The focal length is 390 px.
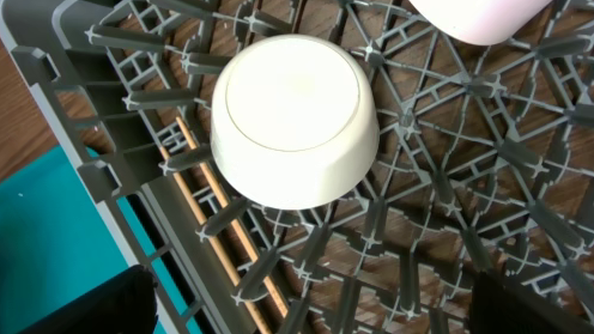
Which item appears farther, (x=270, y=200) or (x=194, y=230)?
(x=194, y=230)

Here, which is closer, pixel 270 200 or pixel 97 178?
pixel 270 200

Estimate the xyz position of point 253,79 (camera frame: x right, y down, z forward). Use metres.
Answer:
(-0.027, -0.054, 0.236)

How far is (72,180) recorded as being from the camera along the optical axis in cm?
40.6

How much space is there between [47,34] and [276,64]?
0.638ft

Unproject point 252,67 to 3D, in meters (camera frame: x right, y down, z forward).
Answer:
(-0.028, -0.062, 0.239)

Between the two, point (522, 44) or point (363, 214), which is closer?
point (522, 44)

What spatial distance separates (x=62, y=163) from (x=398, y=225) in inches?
13.27

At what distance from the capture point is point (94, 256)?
1.370 ft

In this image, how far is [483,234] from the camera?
0.301 meters

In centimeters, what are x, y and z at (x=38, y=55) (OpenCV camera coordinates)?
(-19.2, -8.3, 29.0)

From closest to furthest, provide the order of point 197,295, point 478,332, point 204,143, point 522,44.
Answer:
point 478,332, point 522,44, point 197,295, point 204,143

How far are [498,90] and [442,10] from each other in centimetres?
10.7

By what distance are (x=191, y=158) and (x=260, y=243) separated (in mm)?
107

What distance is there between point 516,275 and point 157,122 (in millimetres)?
329

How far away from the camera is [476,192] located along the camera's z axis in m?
0.290

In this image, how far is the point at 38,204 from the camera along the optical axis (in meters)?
0.424

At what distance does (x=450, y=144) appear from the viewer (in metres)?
0.295

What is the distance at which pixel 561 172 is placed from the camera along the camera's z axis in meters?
0.259

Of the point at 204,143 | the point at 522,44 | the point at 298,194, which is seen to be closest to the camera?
the point at 298,194

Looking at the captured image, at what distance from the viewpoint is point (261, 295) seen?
0.334 m

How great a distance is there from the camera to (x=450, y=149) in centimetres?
29.3

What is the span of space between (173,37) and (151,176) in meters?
0.124
